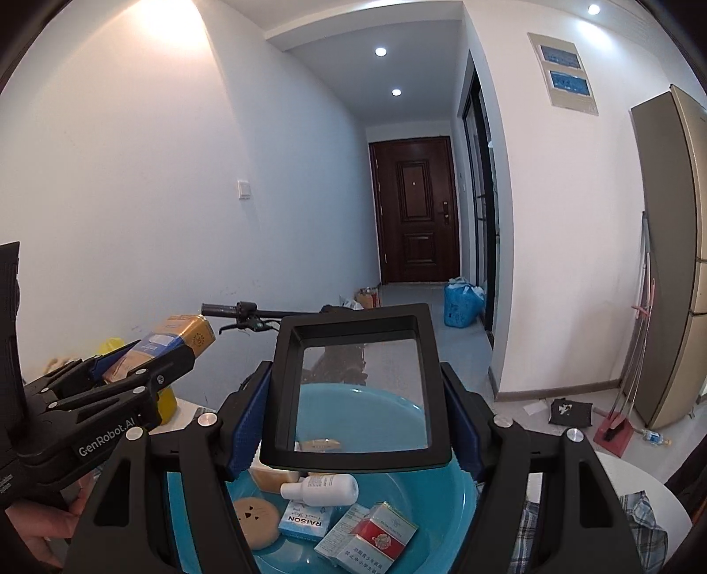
pixel of the RAISON pack - (305, 523)
estimated depth of the white bottle at pixel (322, 488) - 24.0 cm.
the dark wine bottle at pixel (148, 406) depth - Not in view.
